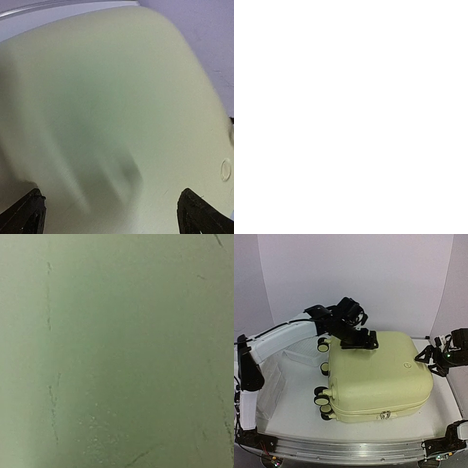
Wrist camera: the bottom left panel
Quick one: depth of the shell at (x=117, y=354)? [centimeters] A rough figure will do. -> 9 centimeters
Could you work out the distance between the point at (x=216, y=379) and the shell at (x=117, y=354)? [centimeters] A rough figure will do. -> 3 centimeters
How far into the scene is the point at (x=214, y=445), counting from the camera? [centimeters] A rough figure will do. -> 8 centimeters
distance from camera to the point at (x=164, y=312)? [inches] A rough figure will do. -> 4 inches
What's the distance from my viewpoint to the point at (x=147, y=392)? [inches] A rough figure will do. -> 3 inches
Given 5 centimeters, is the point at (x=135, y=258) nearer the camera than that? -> No
